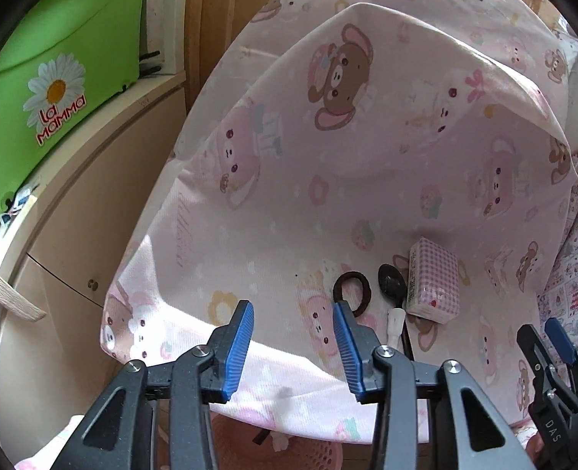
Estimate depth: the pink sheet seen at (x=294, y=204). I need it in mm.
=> 213 mm
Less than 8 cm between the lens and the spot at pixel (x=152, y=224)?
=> no
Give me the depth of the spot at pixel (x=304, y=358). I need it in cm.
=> 15.7 cm
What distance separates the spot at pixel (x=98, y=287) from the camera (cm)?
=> 33.0 cm
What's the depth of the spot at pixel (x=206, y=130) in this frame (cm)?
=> 22.7 cm
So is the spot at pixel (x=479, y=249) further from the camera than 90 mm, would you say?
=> yes
